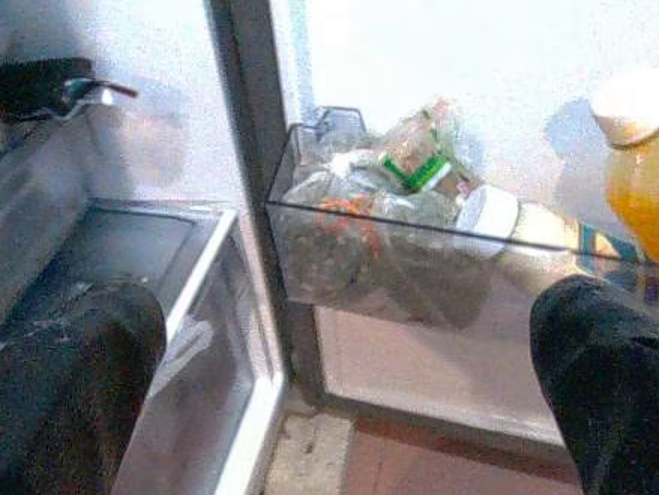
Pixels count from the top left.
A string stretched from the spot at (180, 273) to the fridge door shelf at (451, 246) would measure 9.6 inches.
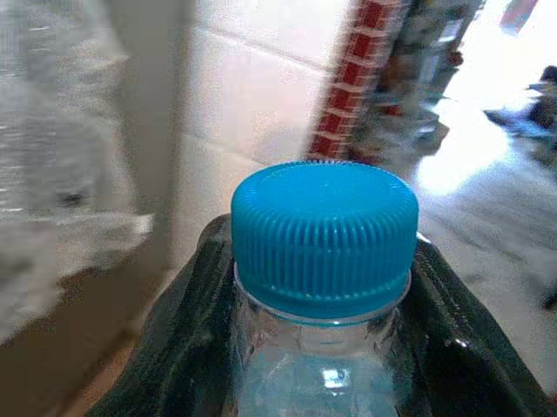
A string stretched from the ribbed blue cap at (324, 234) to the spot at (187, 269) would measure 1.2 inches.
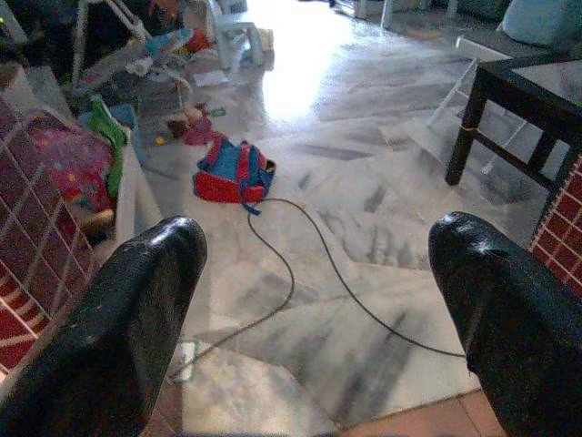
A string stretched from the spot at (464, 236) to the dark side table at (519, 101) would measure 41.8 inches.
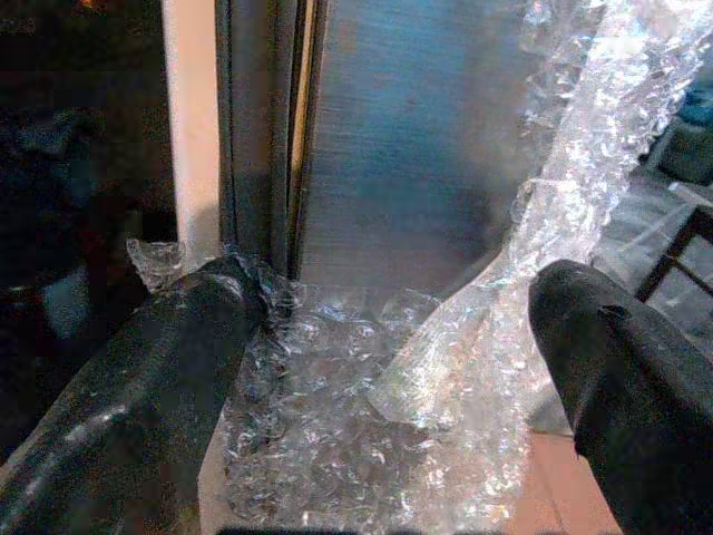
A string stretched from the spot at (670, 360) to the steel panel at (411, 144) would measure 2.5 inches.
